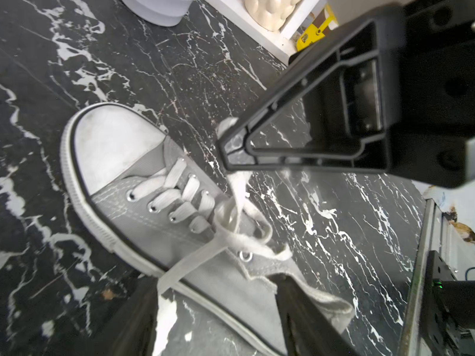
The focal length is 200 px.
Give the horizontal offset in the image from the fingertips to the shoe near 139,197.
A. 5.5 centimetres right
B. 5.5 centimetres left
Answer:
B
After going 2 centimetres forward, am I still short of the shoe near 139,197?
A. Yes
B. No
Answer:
A
